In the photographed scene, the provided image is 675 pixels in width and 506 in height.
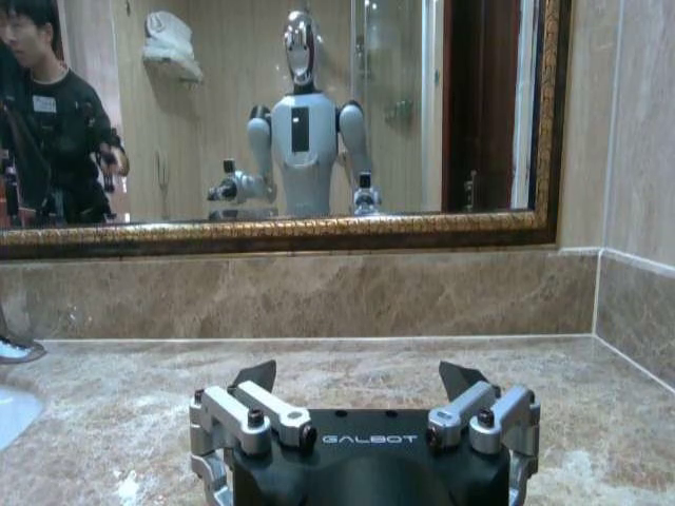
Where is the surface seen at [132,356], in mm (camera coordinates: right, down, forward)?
(-379, 132, 622)

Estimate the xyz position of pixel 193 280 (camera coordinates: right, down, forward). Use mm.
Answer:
(-289, 30, 673)

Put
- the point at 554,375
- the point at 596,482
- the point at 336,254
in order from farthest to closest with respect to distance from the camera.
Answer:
the point at 336,254
the point at 554,375
the point at 596,482

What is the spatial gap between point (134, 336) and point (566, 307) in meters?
0.83

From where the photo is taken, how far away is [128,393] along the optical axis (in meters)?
0.52

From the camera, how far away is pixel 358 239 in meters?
0.63

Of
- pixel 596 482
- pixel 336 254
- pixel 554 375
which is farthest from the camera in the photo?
pixel 336 254

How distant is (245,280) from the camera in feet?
2.19

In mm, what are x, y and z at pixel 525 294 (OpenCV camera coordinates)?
(326, 45, 600)

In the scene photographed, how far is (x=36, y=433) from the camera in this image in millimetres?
443

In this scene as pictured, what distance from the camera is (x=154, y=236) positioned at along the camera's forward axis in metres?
0.66

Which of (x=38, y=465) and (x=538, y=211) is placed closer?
(x=38, y=465)

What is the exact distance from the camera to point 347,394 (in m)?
0.49

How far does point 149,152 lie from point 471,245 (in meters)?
1.96

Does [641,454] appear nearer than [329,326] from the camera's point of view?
Yes

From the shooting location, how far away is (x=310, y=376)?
1.778 ft

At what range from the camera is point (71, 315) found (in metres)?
0.70

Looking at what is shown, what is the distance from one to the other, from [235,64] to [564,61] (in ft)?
6.14

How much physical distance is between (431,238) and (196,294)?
457 millimetres

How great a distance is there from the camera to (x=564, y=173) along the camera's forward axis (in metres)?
0.60

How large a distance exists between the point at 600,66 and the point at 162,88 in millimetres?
2164

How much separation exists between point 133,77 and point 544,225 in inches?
82.47

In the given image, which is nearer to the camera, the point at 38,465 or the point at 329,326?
the point at 38,465
